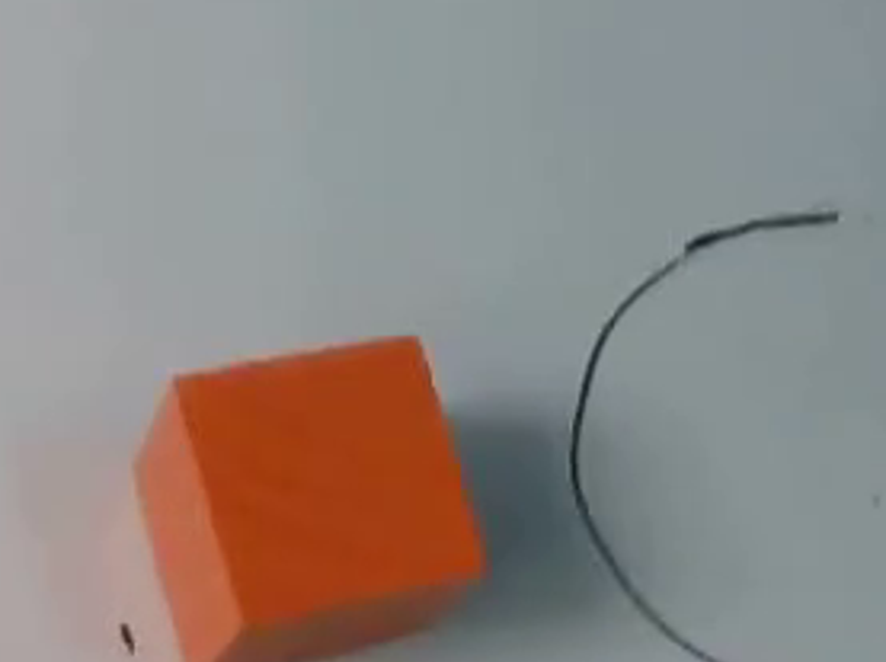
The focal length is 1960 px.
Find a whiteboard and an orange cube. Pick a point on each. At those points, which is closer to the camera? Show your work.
Whiteboard: pixel (11, 78), depth ~ 42.6 cm
Orange cube: pixel (311, 519), depth ~ 35.0 cm
Compare the depths: 35.0 < 42.6
Closer: orange cube
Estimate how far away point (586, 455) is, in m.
0.437
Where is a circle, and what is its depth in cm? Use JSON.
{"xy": [842, 494], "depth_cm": 45.7}
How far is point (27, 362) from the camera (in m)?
0.400
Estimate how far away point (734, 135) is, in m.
0.490
